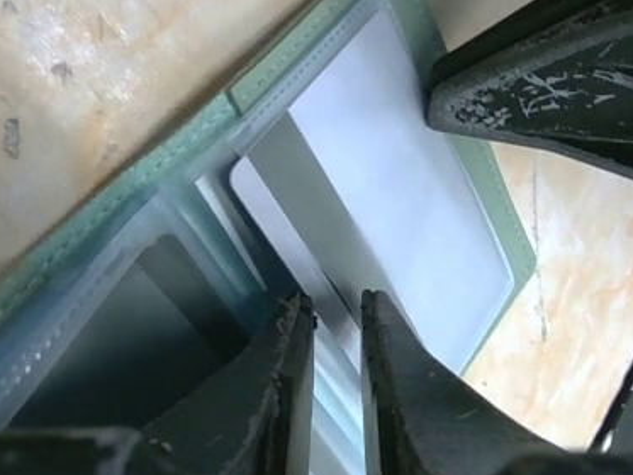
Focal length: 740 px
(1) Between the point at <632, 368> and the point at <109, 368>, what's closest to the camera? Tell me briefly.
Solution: Looks like the point at <109, 368>.
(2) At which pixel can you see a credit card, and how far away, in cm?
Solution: <403, 182>, 16.8 cm
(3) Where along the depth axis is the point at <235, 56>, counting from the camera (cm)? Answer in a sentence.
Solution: I'd say 13.6 cm.
